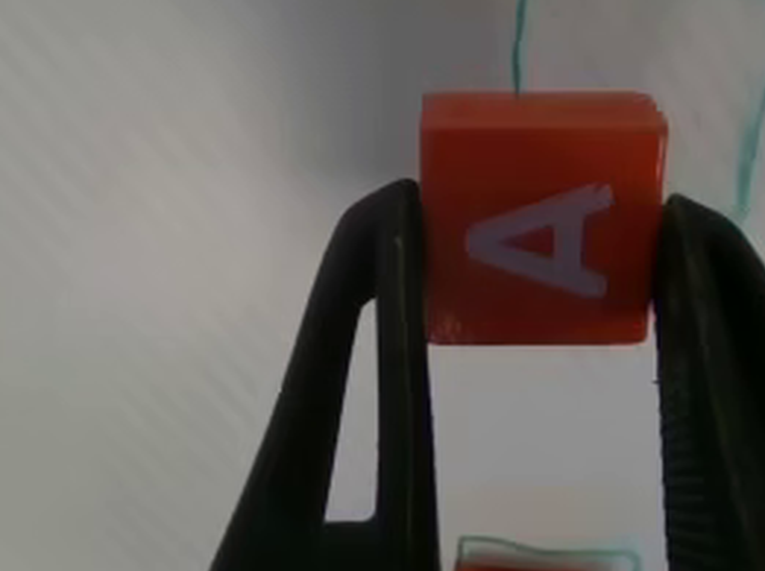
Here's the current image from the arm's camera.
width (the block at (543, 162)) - 2.8 cm
